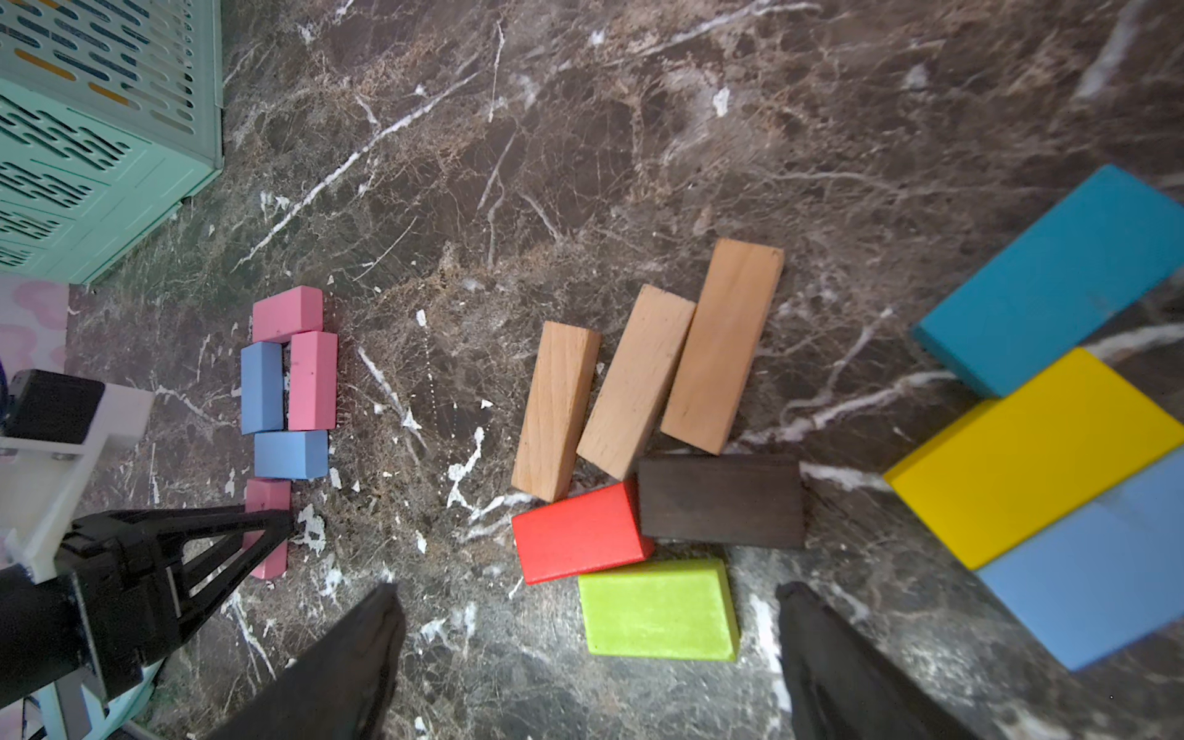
Measure how far the dark brown block located at (x=729, y=499) and the lime-green block located at (x=660, y=610) are from each other. Answer in inches.
2.0
From the camera, how far is the dark brown block located at (x=729, y=499) (inches)?
6.1
distance camera the lime-green block located at (x=660, y=610)
Answer in inches.
6.4
How far is the red block located at (x=581, y=535) from me, looking through this camera (inches)?
7.1
